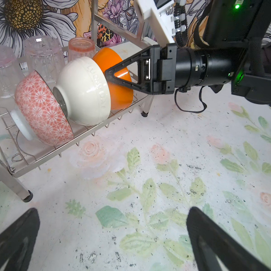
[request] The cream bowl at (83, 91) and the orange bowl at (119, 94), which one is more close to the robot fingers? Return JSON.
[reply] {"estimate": "cream bowl"}
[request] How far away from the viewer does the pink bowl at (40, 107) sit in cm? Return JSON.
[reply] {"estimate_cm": 19.3}
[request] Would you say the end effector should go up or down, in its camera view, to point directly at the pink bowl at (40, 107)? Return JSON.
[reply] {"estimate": "up"}
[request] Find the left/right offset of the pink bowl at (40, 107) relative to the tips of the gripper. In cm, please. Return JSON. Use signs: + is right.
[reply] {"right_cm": -9.0}
